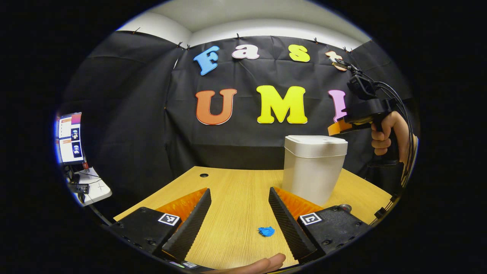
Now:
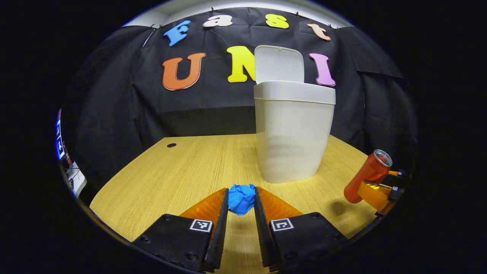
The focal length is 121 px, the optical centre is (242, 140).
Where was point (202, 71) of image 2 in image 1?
[234, 109]
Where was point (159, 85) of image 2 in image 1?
[192, 116]
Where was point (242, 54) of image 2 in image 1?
[270, 95]
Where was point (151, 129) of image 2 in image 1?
[182, 157]
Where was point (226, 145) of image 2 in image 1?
[254, 180]
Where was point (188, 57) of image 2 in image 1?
[221, 92]
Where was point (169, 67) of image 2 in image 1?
[202, 100]
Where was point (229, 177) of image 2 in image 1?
[261, 208]
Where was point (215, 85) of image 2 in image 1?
[245, 124]
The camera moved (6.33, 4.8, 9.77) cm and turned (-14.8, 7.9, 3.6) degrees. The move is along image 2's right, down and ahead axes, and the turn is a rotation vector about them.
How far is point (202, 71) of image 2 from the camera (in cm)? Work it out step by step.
Same point in image 1: (234, 109)
Lens distortion: too large to triangulate
Depth ≈ 56.6 cm
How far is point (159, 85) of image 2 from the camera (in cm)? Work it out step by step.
Same point in image 1: (192, 116)
Lens distortion: too large to triangulate
Depth ≈ 55.6 cm
